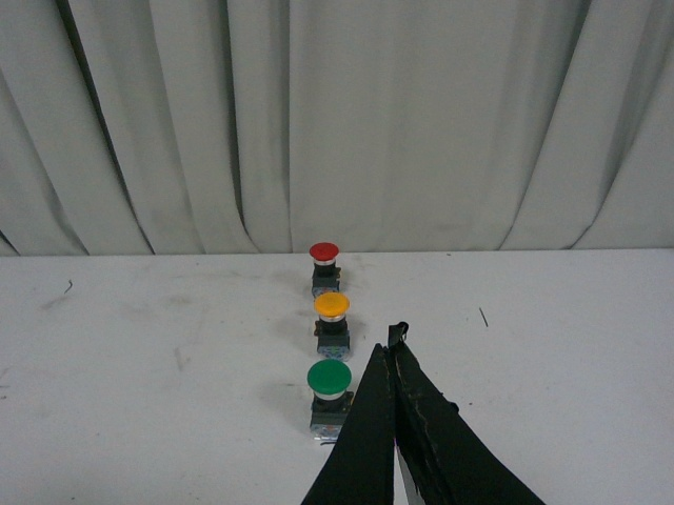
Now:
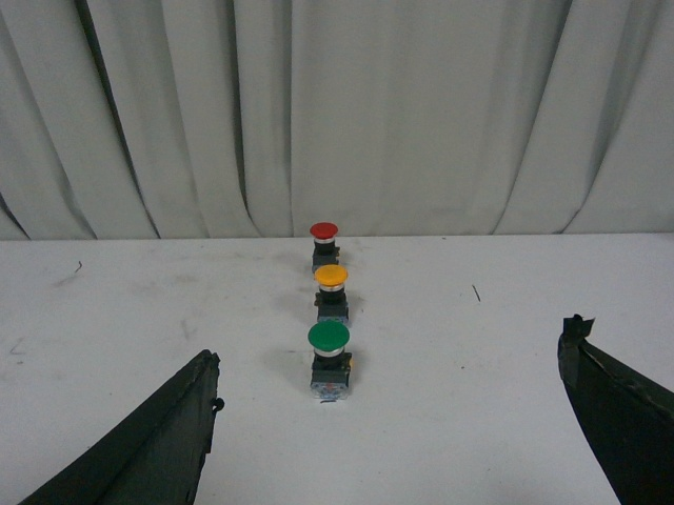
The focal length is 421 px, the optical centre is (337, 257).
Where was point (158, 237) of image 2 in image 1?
[152, 253]
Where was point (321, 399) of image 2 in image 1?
[321, 441]
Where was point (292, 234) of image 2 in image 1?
[291, 250]
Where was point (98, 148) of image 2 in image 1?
[87, 164]
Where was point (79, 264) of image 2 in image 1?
[69, 283]
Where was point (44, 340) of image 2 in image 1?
[30, 371]
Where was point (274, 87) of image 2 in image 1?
[271, 101]
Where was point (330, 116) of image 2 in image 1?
[330, 131]
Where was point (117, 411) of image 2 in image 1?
[105, 455]
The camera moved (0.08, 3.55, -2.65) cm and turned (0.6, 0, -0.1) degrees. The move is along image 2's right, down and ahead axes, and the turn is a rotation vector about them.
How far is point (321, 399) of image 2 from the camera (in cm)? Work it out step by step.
Same point in image 1: (321, 441)
Lens distortion: small
With the camera's turn undone = (321, 441) rotated by (-0.6, 0, 0.1) degrees = (321, 446)
Shift in y = 446 - 399 = 47 px
Pixels from centre = 446 - 257 = 189 px
Depth = (focal length · move down - pixels from centre · move ahead) / shift = (421 · 3.55 - 189 · (-2.65)) / 47 = (1494.55 - (-500.85)) / 47 = 1995.4 / 47 = 42.5 cm
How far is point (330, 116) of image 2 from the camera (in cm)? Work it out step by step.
Same point in image 1: (330, 131)
Lens distortion: small
With the camera's turn undone = (330, 131) rotated by (-0.6, 0, 0.1) degrees = (330, 136)
Shift in y = 136 - 116 = 20 px
Pixels from centre = 136 - 257 = -121 px
Depth = (focal length · move down - pixels from centre · move ahead) / shift = (421 · 3.55 - (-121) · (-2.65)) / 20 = (1494.55 - 320.65) / 20 = 1173.9 / 20 = 58.7 cm
